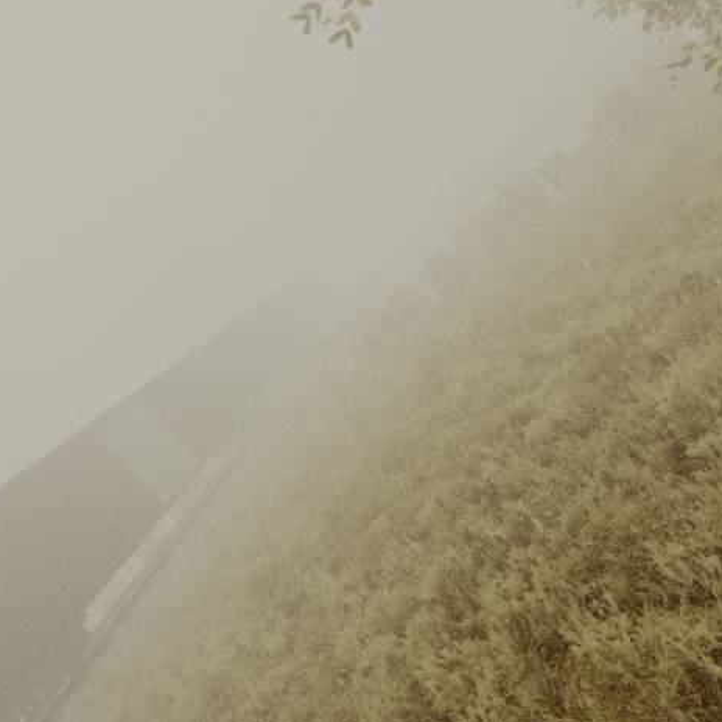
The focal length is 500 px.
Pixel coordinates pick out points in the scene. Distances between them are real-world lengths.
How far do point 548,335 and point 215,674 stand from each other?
7.84 m

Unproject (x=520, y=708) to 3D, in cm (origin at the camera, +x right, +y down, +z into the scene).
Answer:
(113, 252, 363)

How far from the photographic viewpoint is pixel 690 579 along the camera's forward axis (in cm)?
351

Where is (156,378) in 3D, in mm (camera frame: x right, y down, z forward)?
(-7950, 721, 18419)

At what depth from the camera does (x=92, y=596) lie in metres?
11.7

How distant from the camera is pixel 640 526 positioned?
405cm

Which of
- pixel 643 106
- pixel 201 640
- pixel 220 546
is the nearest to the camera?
pixel 201 640

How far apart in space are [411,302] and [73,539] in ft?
43.6

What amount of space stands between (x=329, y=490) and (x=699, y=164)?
28.5 ft

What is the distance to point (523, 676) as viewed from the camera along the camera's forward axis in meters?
3.78

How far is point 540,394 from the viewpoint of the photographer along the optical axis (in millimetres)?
7082

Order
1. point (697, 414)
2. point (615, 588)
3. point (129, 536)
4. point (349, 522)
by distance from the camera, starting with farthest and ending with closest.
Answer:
1. point (129, 536)
2. point (349, 522)
3. point (697, 414)
4. point (615, 588)

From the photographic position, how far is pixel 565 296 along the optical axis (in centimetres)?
905

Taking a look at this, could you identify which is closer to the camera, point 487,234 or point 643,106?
point 643,106

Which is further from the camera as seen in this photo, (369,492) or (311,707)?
(369,492)

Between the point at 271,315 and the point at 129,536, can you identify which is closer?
the point at 129,536

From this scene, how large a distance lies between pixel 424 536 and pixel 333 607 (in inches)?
60.7

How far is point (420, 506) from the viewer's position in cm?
704

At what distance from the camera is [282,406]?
18231 mm

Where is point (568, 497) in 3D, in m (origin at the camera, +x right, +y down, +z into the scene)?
(1.98, 1.34, 5.04)
